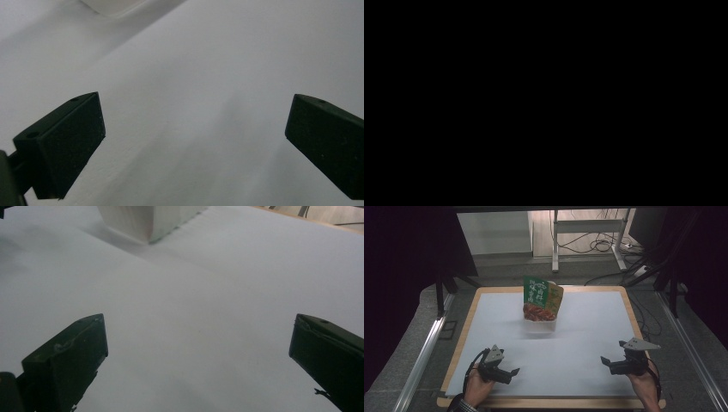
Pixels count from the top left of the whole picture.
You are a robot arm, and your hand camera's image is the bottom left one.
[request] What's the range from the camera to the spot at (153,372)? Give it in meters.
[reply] Maybe 0.18 meters.
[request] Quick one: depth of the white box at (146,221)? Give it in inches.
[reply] Depth: 11 inches.
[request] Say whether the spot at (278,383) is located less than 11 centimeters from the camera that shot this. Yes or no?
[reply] No
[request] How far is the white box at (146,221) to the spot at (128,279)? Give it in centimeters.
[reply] My estimate is 9 centimeters.
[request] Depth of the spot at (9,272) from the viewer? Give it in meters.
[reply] It's roughly 0.28 meters from the lens.
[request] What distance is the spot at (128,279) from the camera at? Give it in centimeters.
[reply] The camera is 26 centimeters from the spot at (128,279).
